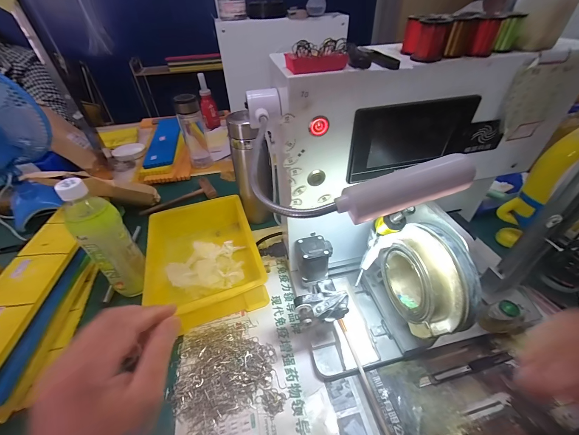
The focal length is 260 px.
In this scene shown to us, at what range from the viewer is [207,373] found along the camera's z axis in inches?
13.74

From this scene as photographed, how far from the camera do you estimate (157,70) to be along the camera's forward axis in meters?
1.647

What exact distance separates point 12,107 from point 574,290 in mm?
1064

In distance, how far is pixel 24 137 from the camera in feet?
1.766

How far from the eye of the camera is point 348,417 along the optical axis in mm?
316

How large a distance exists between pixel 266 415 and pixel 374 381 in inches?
5.76

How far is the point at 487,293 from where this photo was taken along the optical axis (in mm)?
403

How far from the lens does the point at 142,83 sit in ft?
5.636

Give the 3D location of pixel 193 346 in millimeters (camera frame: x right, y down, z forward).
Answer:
(-144, 193, 386)

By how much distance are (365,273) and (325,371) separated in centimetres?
16.1

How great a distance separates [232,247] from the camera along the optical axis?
509mm

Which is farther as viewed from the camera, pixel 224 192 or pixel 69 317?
pixel 224 192

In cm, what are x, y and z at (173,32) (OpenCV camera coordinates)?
(-82.4, -131.0, 182.8)

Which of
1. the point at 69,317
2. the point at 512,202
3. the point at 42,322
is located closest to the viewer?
the point at 42,322

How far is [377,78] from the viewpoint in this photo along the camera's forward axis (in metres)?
0.233

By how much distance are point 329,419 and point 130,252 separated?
0.372 meters

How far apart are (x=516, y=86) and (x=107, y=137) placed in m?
1.115

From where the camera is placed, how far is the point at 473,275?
24.0 cm

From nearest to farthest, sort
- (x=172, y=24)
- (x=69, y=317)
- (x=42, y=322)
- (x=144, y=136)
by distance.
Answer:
(x=42, y=322)
(x=69, y=317)
(x=144, y=136)
(x=172, y=24)

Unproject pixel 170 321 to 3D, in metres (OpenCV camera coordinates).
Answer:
(-0.105, 0.092, 0.228)

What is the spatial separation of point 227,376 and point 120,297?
24.9 centimetres

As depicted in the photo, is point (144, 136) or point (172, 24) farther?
point (172, 24)

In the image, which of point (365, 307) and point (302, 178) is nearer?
point (302, 178)
